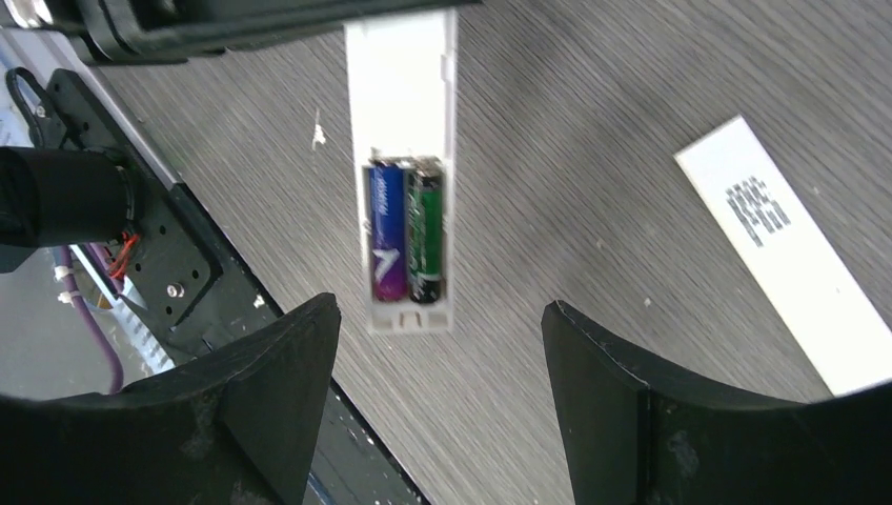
### If columns are counted from the image's right edge, is the green cylindrical battery @ (425,178)'s column number minus the white strip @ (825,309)'s positive or negative?
[a] positive
[b] negative
a

### If arms enter from the left and right edges of the photo and the nearer arm always does the grasp, should the right arm take the white strip?
[a] no
[b] yes
b

